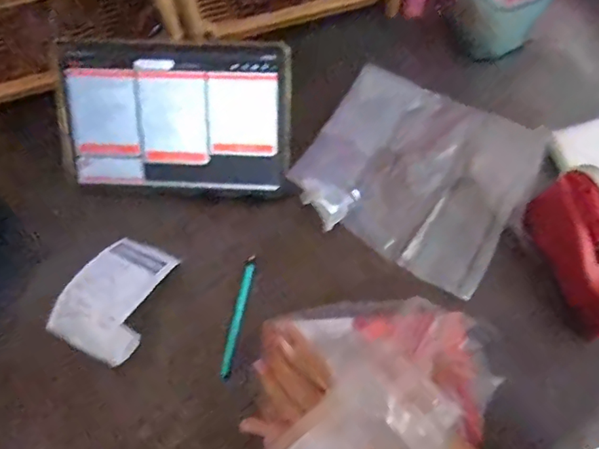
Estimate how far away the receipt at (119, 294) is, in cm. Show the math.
Edges: (137, 242), (83, 351)
Physical span ≈ 12.9 cm
Span in the image = √((137 − 83)² + (351 − 242)²) = 122 px
Focal length ≈ 510 px
Depth = focal length × physical span / span in the image = 510 × 12.9 / 122 = 53.9 cm
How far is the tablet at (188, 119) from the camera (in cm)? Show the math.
Edges: (57, 114), (290, 120)
Physical span ≈ 26.2 cm
Span in the image = √((290 − 57)² + (120 − 114)²) = 233 px
Depth = focal length × physical span / span in the image = 510 × 26.2 / 233 = 57.3 cm
